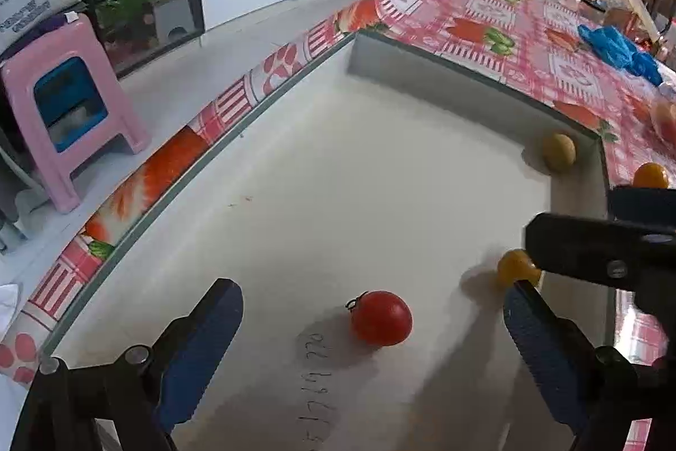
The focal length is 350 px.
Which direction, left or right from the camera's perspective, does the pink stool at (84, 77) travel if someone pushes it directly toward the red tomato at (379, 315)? right
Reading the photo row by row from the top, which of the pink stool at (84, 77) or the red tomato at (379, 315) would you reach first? the pink stool
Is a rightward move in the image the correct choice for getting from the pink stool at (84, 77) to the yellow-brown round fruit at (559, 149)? yes
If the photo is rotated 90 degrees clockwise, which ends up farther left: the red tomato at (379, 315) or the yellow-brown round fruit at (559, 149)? the red tomato
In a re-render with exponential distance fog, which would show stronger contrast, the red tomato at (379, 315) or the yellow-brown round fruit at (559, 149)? the red tomato
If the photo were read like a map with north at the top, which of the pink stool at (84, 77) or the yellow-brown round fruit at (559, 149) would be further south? the yellow-brown round fruit
